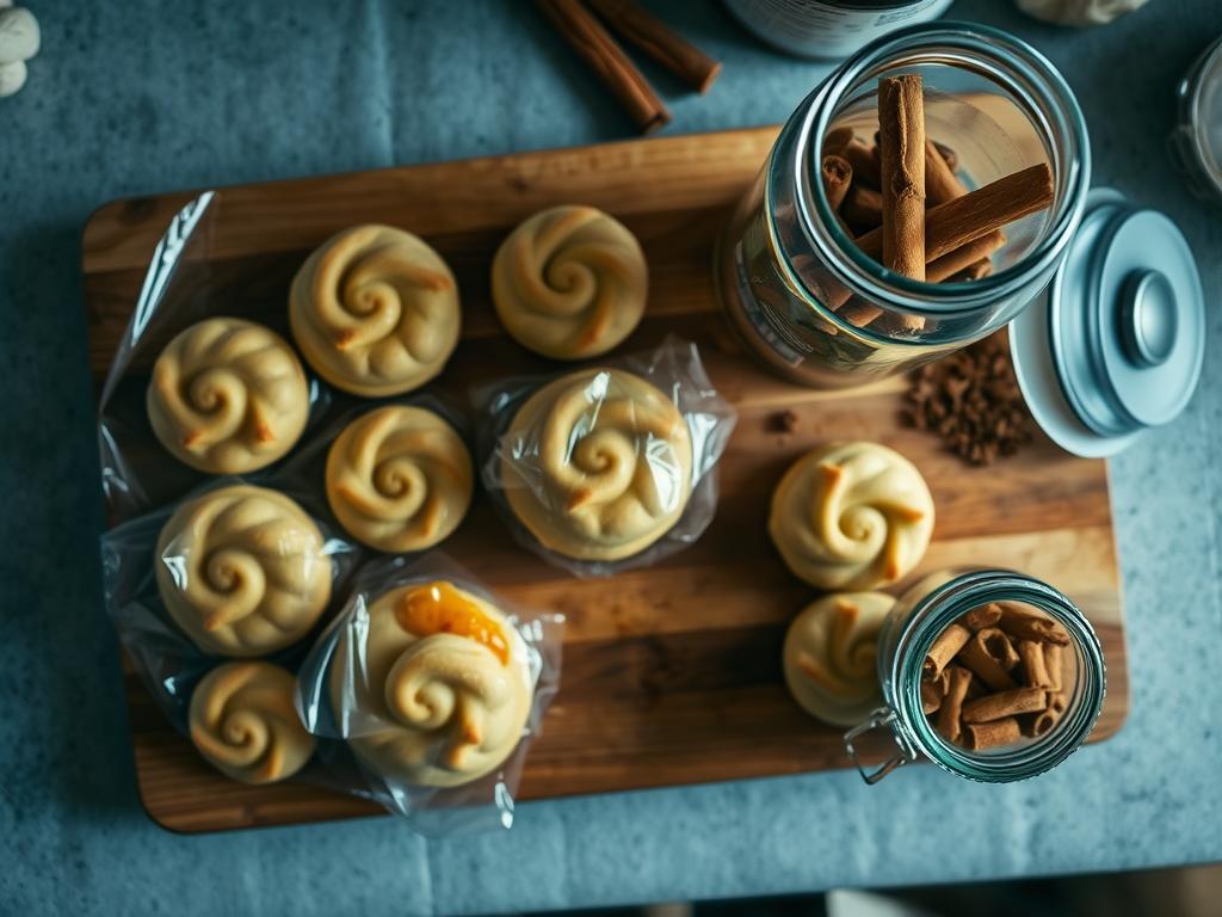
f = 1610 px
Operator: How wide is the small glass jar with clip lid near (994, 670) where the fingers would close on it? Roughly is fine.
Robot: 0.08 m
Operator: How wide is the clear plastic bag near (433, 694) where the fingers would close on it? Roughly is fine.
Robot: 0.10 m
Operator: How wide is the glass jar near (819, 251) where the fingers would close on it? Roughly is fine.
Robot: 0.10 m
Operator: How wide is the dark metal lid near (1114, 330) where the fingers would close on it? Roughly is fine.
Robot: 0.10 m
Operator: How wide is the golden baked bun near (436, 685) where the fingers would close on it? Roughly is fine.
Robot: 0.07 m
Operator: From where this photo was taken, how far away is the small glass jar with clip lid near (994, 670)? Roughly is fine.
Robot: 0.57 m
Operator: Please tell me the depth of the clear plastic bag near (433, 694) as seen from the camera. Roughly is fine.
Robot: 0.59 m
